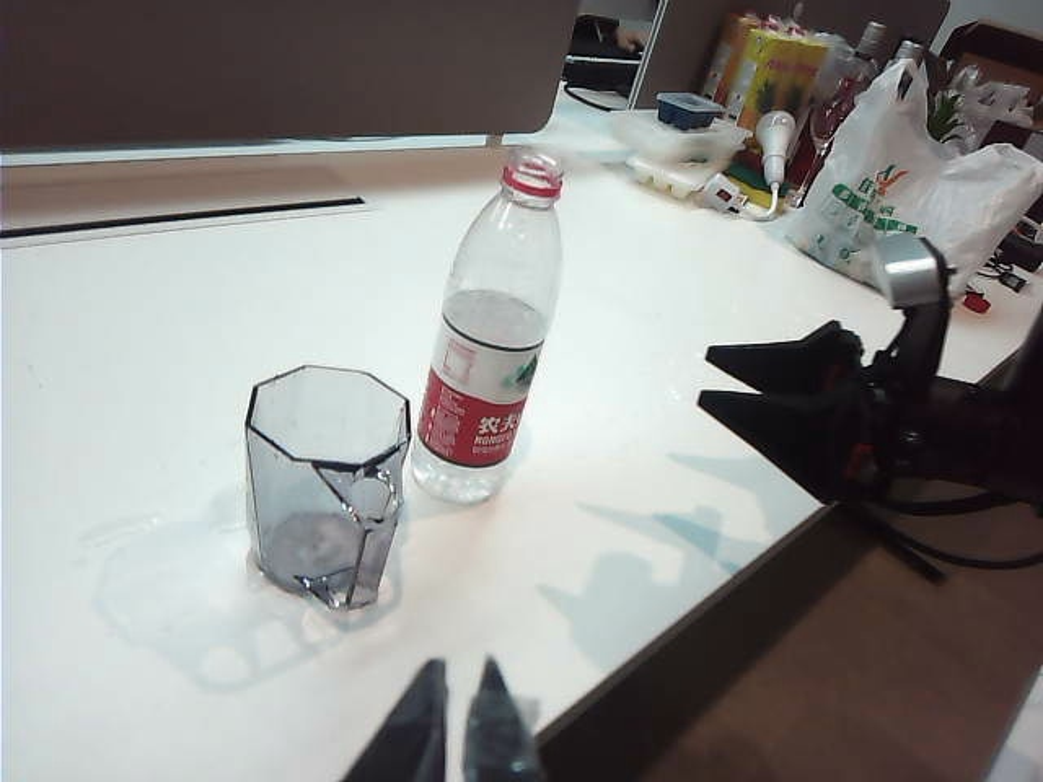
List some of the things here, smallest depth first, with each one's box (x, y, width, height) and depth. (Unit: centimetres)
plastic water bottle: [412, 148, 150, 355]; 39.9 cm
clear drinking glass: [246, 367, 165, 241]; 40.7 cm
white plastic bag: [787, 60, 256, 237]; 99.8 cm
white power plug: [701, 173, 47, 40]; 110.7 cm
clear plastic container: [610, 109, 143, 54]; 112.5 cm
clear drinking glass: [790, 91, 64, 116]; 131.2 cm
glass bottle: [790, 21, 97, 184]; 132.8 cm

